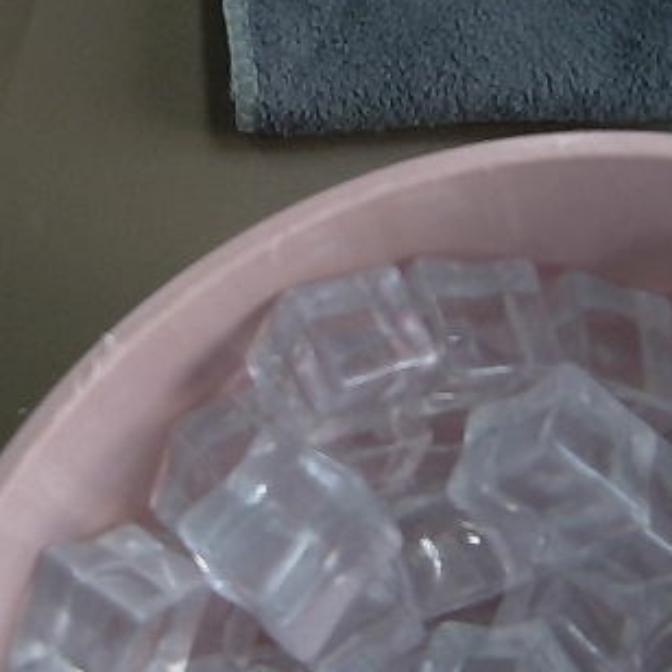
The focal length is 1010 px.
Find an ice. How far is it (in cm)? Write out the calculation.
Pixel: (116, 603)
Opposite edges: (29, 597), (188, 650)
Apparent size = sqrt((188 - 29)^2 + (650 - 597)^2) = 168 px
True size ≈ 2.8 cm
Depth = focal length * true size / apparent size = 1010 * 2.8 / 168 = 16.8 cm
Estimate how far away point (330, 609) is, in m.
0.164
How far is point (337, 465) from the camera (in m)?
0.165
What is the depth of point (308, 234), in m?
0.141
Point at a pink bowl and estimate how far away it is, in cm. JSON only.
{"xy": [636, 208], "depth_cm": 15.4}
